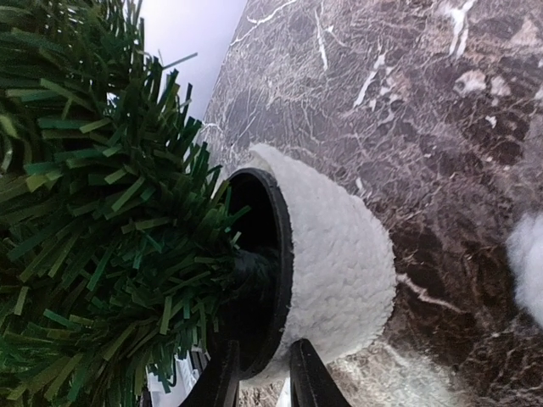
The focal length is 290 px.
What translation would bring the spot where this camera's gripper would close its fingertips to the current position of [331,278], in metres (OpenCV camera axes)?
(0.023, -0.026, 0.003)

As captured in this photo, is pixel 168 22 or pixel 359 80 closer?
pixel 359 80

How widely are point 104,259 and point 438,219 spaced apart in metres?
0.13

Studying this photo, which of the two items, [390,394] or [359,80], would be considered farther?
[359,80]

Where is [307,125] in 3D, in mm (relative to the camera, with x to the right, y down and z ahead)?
(33, -61, 215)

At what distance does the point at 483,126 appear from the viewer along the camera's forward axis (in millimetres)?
94

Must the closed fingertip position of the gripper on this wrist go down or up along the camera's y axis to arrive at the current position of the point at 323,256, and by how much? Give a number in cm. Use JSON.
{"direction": "up", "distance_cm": 3.4}

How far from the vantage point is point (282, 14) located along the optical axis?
29.6 centimetres

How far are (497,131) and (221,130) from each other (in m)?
0.37

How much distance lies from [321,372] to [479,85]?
0.420ft

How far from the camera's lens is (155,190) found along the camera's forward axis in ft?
0.28

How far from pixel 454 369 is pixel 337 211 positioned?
83mm

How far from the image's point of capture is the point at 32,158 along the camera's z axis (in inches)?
2.42

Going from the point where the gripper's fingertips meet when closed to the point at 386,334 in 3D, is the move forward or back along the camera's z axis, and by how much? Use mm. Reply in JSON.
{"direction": "forward", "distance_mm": 28}

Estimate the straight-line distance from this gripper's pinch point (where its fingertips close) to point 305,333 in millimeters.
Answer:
16

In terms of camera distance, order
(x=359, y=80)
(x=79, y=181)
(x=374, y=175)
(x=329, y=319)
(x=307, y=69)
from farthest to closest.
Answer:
1. (x=307, y=69)
2. (x=359, y=80)
3. (x=374, y=175)
4. (x=329, y=319)
5. (x=79, y=181)

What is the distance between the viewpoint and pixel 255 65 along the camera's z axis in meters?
0.34

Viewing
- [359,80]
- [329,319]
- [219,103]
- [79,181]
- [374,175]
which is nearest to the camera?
[79,181]

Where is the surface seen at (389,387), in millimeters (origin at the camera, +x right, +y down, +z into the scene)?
(60, 87, 110)

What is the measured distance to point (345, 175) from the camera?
6.65 inches

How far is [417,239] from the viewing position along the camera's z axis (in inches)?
4.64

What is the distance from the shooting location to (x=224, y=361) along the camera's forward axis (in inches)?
3.01

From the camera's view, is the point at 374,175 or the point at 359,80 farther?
the point at 359,80

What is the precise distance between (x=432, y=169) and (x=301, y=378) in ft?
0.34

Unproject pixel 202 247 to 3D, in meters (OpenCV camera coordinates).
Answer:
(-0.023, 0.016, 0.104)

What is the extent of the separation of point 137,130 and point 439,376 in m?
0.15

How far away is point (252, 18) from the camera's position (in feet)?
1.32
